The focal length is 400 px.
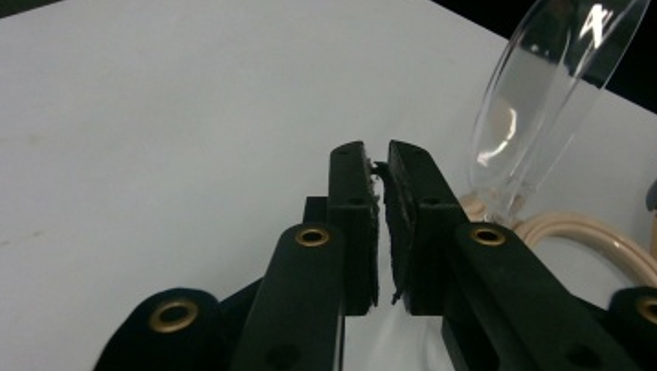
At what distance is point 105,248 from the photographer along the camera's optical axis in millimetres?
218

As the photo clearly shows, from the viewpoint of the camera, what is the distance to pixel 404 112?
1.116ft

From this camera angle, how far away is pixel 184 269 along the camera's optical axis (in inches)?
8.63

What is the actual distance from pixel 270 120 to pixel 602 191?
11.18 inches

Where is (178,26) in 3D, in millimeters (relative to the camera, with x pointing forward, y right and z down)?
(351, -130, -138)

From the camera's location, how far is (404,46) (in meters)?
0.41

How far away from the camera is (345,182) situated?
91 millimetres

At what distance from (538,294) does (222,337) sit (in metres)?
0.05

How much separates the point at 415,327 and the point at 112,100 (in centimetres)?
25.1

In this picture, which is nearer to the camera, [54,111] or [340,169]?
[340,169]

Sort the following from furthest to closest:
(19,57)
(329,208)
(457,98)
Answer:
(457,98), (19,57), (329,208)

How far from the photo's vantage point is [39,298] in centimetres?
19.7

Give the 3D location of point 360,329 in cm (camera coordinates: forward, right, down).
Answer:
(21.8, 1.8, 7.9)

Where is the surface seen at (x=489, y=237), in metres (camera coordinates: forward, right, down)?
(0.076, 0.031, 0.010)

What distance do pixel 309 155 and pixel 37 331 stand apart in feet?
0.59

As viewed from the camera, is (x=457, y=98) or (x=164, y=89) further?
(x=457, y=98)

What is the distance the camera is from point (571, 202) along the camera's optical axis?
0.31m

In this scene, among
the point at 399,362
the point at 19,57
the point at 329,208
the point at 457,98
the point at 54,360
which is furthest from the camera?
the point at 457,98

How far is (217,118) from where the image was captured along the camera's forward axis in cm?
29.2

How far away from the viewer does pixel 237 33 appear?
1.190 ft

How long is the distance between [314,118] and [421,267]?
0.24 metres

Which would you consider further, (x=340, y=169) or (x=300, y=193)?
(x=300, y=193)

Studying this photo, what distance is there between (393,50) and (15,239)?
0.34 meters
